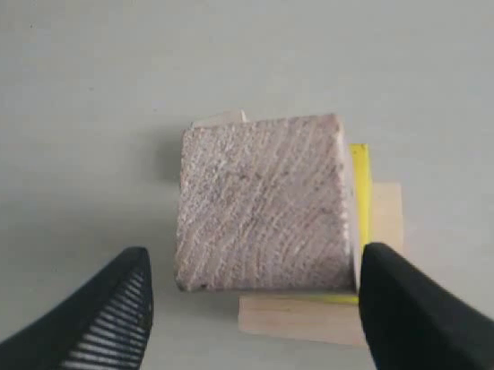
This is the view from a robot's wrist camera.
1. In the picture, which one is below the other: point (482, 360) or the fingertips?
point (482, 360)
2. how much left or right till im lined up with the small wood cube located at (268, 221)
0.4 cm right
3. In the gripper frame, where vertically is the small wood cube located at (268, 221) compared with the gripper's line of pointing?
1.0 cm up
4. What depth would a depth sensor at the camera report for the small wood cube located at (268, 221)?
~12.9 cm
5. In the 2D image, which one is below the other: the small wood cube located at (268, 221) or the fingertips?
the fingertips
